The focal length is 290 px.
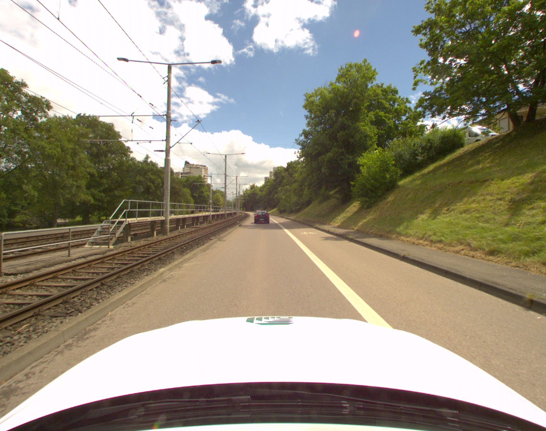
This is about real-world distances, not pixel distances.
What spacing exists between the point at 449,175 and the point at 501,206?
826 cm

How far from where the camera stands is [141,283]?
5.50 metres

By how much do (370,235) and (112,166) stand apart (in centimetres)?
4484

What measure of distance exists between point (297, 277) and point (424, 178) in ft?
55.7

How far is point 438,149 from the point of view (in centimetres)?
2713

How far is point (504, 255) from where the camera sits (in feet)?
23.5

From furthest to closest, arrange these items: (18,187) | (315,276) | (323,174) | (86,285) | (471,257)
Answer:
(323,174)
(18,187)
(471,257)
(315,276)
(86,285)

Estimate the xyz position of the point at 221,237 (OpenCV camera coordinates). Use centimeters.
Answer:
(-279, 114, 1542)

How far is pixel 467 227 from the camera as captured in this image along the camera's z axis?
949cm

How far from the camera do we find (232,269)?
7346mm

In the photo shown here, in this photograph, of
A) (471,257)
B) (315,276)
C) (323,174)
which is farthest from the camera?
(323,174)

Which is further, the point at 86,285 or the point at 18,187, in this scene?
the point at 18,187

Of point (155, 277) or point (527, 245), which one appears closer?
point (155, 277)

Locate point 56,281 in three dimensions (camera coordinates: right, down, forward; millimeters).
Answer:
(-4982, 1492, 6553)

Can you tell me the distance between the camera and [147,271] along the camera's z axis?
7.33 metres

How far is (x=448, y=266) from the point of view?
22.1ft

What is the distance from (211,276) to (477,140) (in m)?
27.6

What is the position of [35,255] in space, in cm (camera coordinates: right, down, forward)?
(-792, 131, 943)

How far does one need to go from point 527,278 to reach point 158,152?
1772 centimetres

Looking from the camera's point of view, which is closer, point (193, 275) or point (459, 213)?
point (193, 275)

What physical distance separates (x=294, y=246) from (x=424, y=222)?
210 inches

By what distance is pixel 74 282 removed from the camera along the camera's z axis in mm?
6574

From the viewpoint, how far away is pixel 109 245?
12662mm
